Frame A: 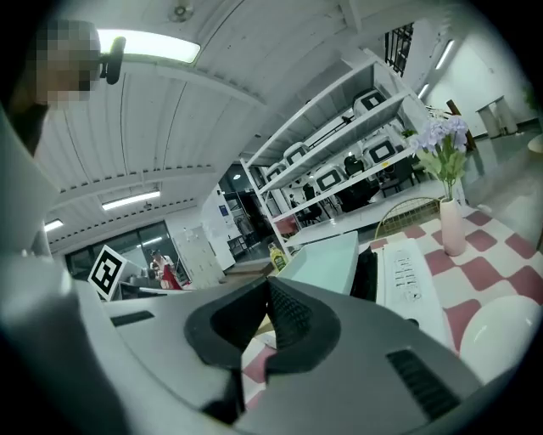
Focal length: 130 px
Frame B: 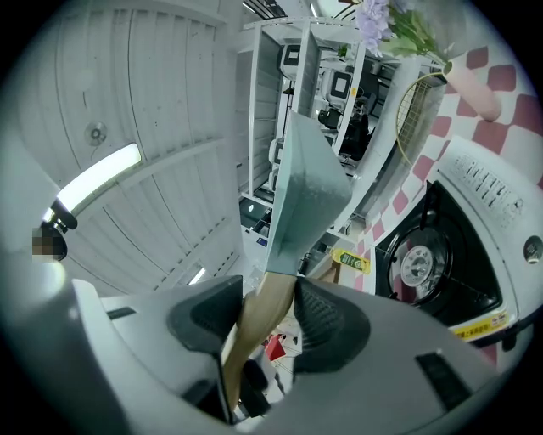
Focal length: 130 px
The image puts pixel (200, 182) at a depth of 2.09m.
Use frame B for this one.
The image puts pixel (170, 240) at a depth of 1.90m.
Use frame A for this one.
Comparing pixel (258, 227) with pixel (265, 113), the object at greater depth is pixel (258, 227).
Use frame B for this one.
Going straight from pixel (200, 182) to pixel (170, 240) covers 1.15m.
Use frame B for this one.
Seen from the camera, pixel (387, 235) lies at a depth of 0.24m.
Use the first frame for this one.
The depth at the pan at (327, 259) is 0.29m.
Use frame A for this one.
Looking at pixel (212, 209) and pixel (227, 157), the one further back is pixel (212, 209).
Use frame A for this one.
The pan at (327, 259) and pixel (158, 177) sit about 3.02m from each other.
